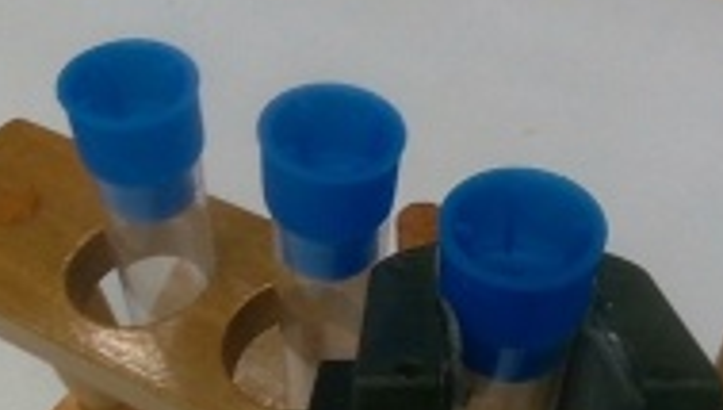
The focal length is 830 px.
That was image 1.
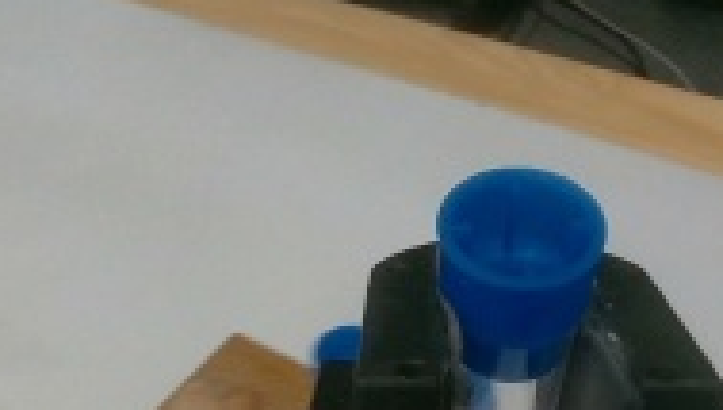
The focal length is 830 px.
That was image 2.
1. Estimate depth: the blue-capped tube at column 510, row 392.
about 0.084 m
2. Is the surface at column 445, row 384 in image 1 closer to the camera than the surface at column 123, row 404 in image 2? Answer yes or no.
yes
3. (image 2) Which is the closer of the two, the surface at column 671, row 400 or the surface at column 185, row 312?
the surface at column 671, row 400
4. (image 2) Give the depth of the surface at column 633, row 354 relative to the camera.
about 0.074 m
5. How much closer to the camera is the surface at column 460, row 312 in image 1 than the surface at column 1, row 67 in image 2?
0.463 m
